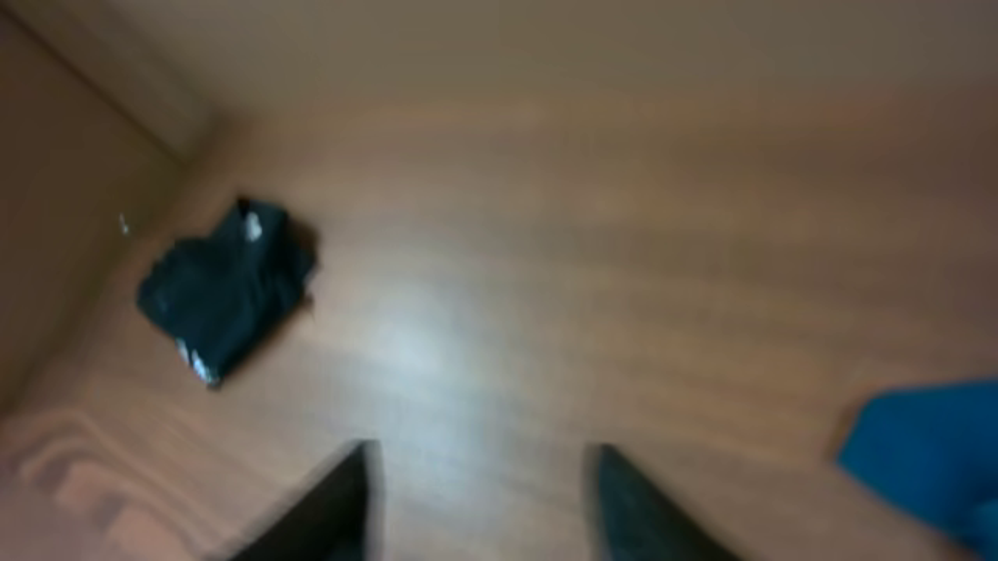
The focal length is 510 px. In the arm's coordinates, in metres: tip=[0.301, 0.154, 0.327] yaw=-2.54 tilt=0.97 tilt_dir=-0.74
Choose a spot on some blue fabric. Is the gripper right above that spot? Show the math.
Blue fabric: at (920, 451)
Spot straight below the gripper: (640, 536)
Offset right in the picture ~ 0.192 m
Offset up in the picture ~ 0.049 m
Picture right, in the arm's axes = (cos(yaw), sin(yaw)) = (cos(-2.54), sin(-2.54)) = (-0.824, -0.566)
Picture up, in the arm's axes = (-sin(yaw), cos(yaw)) = (0.566, -0.824)
Move = offset right * picture right + offset up * picture up = 0.192 * (-0.824, -0.566) + 0.049 * (0.566, -0.824) = (-0.130, -0.149) m
New position = tip + move = (0.301, 0.154) + (-0.130, -0.149) = (0.171, 0.005) m
Length of the move = sqrt((-0.130)**2 + (-0.149)**2) = 0.198 m
Lined up (within 0.02 m)? 0.198 >= 0.02, so no
